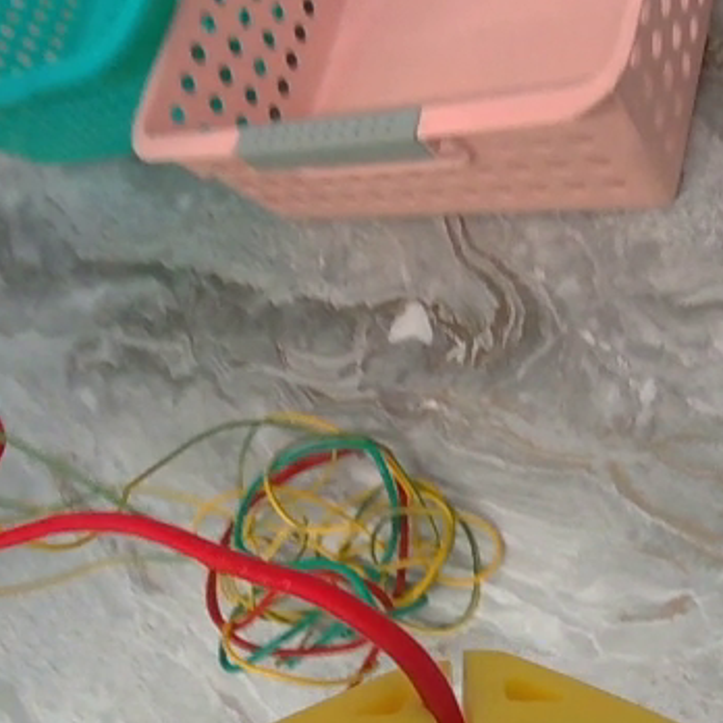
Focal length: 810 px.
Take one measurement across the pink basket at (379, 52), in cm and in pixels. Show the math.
Actual size ≈ 21.3 cm
Edges: (161, 54), (701, 54)
Size in pixels = 701 - 161 = 540 px
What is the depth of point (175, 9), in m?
0.335
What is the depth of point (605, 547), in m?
0.265
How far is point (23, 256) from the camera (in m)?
0.502
